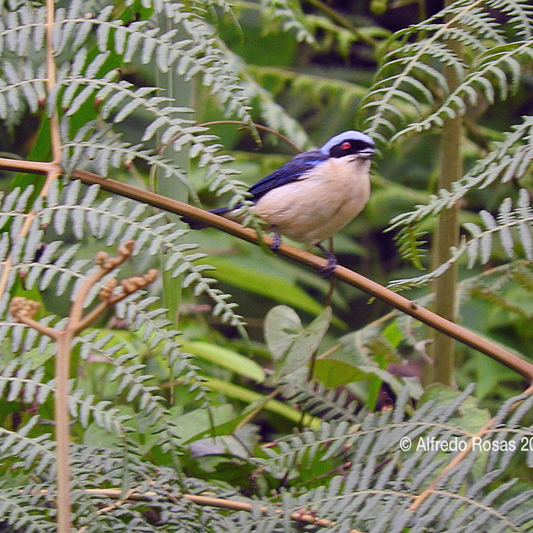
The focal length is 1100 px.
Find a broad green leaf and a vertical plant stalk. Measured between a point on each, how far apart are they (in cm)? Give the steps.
Broad green leaf: at (226, 359), depth ≈ 87.6 cm
Vertical plant stalk: at (445, 246), depth ≈ 73.6 cm
Difference in the image plane ≈ 17.7 cm
Depth difference = 87.6 - 73.6 = 14.0 cm
Distance = sqrt(difference in the image plane^2 + depth difference^2) = sqrt(17.7^2 + 14.0^2) = 22.6 cm
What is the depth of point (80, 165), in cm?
59.1
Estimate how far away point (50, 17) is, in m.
0.615
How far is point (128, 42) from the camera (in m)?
0.599
